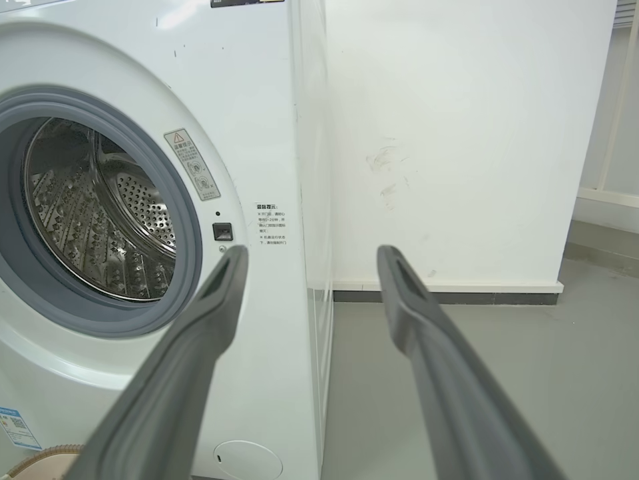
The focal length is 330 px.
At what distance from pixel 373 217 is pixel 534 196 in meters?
0.439

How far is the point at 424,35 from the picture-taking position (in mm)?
796

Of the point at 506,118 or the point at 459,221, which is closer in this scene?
the point at 506,118

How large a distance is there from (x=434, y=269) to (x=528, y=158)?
1.281 ft

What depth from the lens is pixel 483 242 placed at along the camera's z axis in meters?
0.970

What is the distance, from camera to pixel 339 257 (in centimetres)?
103.2

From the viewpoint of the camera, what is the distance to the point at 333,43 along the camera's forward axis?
801 mm

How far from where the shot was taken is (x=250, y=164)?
330 millimetres

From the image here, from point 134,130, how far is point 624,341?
46.43 inches

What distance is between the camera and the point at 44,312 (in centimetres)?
46.6

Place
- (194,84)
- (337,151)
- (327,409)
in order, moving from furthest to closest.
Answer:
(337,151), (327,409), (194,84)

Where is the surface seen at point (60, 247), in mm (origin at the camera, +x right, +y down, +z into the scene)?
(-461, 13, 560)

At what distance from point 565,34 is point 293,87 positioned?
0.837 metres

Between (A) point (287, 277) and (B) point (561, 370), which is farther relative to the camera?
(B) point (561, 370)

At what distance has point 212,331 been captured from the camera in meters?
0.080

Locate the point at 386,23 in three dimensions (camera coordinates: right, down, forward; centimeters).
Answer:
(16.4, -53.2, 79.4)

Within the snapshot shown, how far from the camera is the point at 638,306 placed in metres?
0.974

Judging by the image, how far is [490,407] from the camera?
6.2 centimetres

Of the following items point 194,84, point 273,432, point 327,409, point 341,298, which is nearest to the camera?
point 194,84

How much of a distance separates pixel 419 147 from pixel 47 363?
91.9cm

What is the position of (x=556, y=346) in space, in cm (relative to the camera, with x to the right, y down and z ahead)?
(61.4, 27.4, 85.6)

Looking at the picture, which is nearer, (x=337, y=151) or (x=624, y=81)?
(x=337, y=151)

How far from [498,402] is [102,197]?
900 millimetres
